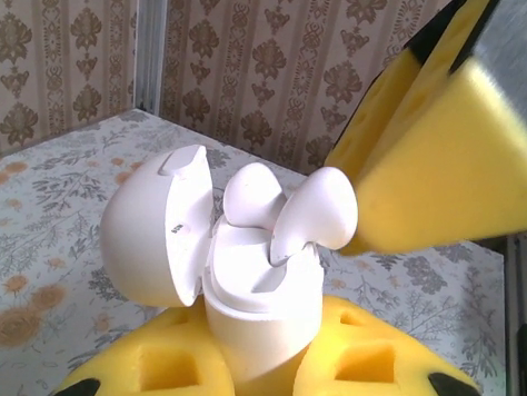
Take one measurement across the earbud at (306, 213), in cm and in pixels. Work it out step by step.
Real size ≈ 1.5 cm
Edge pixels: (275, 221), (356, 202)
Size in the image = √((356 - 275)² + (221 - 202)²) = 83 px
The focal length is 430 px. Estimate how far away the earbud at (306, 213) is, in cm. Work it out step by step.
Distance = focal length · real size / size in the image = 430 · 1.5 / 83 = 7.8 cm
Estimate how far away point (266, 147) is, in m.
0.848
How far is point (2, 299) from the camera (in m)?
0.422
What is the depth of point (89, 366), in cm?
6.4
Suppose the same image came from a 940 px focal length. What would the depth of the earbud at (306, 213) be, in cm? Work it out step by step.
Distance = focal length · real size / size in the image = 940 · 1.5 / 83 = 17.0 cm
